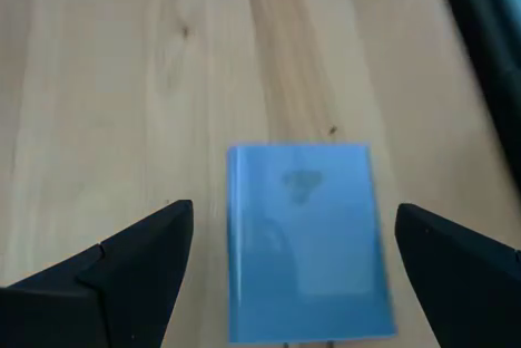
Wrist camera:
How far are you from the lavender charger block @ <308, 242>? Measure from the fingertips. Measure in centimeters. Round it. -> 1 cm
